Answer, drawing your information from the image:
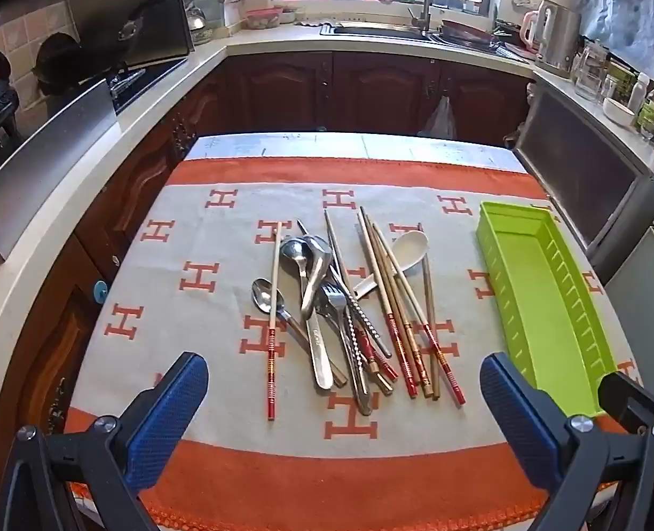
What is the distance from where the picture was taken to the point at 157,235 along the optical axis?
1.369 feet

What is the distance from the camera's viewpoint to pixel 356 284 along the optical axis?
0.367 m

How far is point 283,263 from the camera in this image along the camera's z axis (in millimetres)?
386

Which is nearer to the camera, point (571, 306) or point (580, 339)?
point (580, 339)

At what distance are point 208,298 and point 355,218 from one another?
219 mm

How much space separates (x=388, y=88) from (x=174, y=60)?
0.698 metres

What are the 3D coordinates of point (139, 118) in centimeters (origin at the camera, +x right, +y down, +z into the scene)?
(-33.9, -25.8, 47.4)

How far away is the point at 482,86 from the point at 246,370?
1153 mm

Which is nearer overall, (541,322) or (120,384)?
(120,384)

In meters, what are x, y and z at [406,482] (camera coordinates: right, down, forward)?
(0.064, 0.184, 0.228)

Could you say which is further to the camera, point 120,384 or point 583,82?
point 583,82

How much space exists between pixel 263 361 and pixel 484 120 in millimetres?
1161

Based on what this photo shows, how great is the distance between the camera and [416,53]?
870 millimetres

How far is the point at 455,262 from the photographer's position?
0.389m

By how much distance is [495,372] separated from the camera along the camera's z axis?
9.6 cm

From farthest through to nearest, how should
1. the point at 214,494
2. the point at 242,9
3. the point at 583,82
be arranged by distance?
the point at 242,9
the point at 583,82
the point at 214,494

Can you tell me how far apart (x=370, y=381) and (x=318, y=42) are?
98.4 cm

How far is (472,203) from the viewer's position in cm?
46.6

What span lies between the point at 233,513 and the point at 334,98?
111.4cm

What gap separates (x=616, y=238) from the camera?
60.2 centimetres

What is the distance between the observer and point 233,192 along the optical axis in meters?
0.476

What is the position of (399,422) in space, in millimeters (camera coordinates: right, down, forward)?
(63, 141, 265)

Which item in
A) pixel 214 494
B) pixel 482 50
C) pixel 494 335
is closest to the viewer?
pixel 214 494
